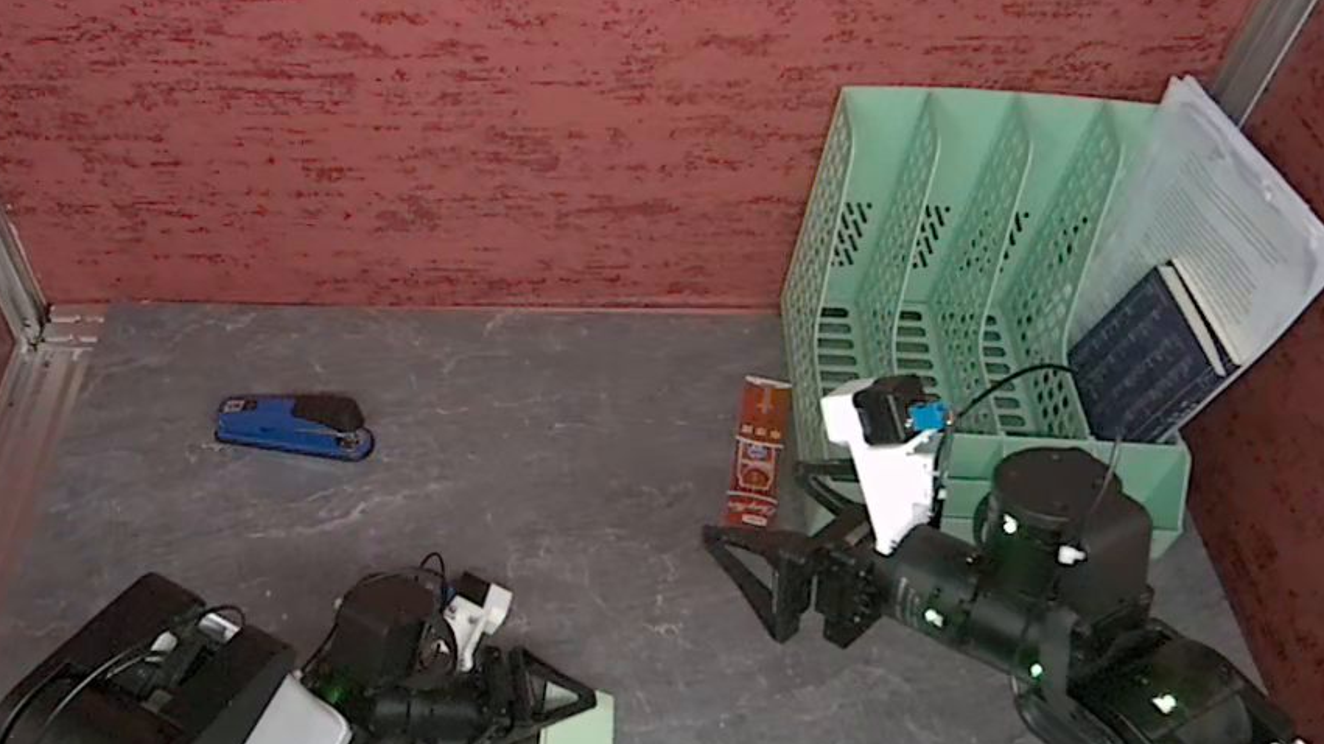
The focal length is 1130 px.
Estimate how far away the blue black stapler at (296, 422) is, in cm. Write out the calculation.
Actual span: about 15.4 cm
Opposite edges: (217, 411), (374, 433)
Apparent span = sqrt((374 - 217)^2 + (433 - 411)^2) = 159 px
Distance = focal length * actual span / apparent span = 1130 * 15.4 / 159 = 109.4 cm
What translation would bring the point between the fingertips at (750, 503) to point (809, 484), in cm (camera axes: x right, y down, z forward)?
4.3, -1.1, 2.1
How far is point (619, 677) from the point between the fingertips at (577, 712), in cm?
6.6
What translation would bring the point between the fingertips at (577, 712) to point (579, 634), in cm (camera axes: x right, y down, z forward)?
0.6, -4.8, 8.0
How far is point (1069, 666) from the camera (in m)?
0.54
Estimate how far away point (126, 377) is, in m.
1.17
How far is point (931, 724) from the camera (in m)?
0.94
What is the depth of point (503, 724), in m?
0.82
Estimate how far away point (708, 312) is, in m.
1.26
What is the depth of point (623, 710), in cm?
94.2
